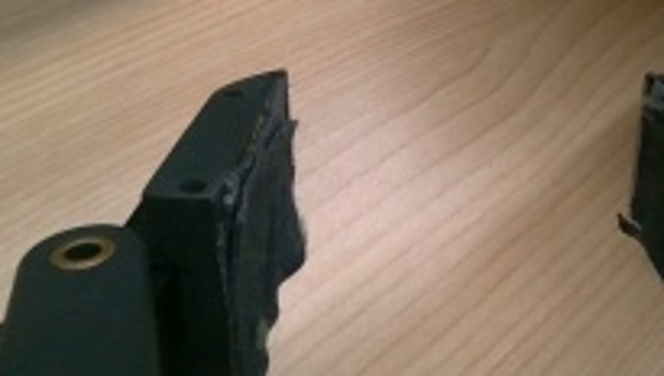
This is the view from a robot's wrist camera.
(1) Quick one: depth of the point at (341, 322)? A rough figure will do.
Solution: It's about 18 centimeters away.
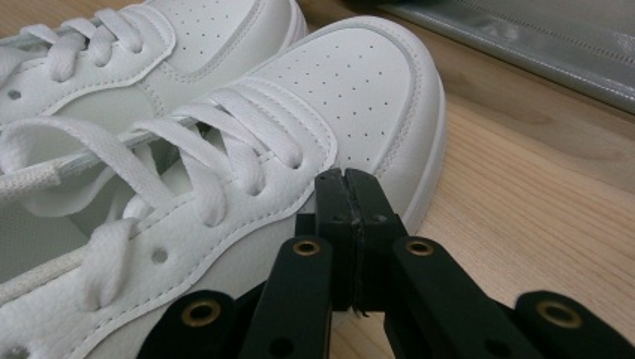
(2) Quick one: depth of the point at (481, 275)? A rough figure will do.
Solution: It's about 14 centimeters away.
